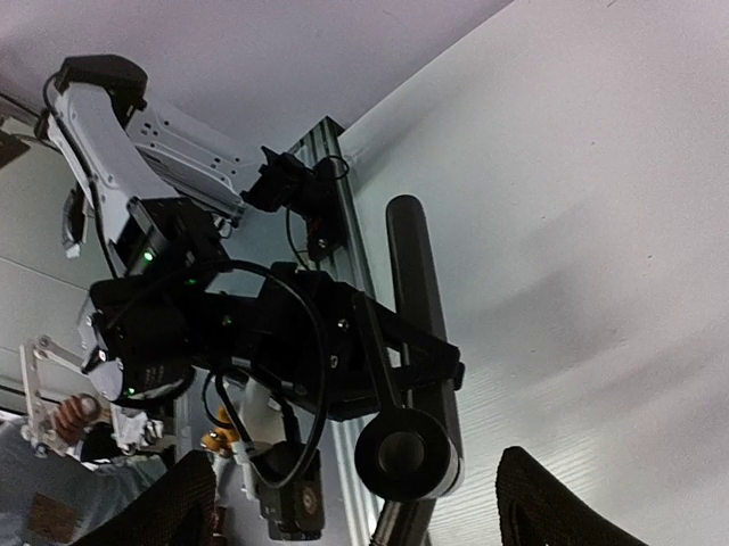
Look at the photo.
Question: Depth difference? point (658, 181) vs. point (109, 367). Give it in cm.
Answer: 11.9 cm

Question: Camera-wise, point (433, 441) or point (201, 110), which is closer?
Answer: Point (433, 441)

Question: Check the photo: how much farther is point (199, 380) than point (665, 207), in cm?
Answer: 45.4 cm

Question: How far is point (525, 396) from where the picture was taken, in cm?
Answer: 33.8 cm

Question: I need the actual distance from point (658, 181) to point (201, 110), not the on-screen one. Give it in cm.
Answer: 71.6 cm

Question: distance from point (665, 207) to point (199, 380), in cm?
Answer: 81.7 cm

